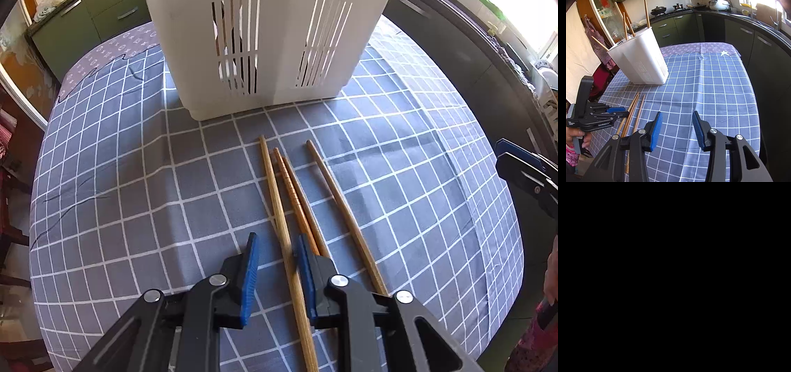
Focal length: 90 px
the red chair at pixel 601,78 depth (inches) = 40
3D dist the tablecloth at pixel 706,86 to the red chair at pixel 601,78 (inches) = 58
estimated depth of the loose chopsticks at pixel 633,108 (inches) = 9
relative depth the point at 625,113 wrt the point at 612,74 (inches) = -44
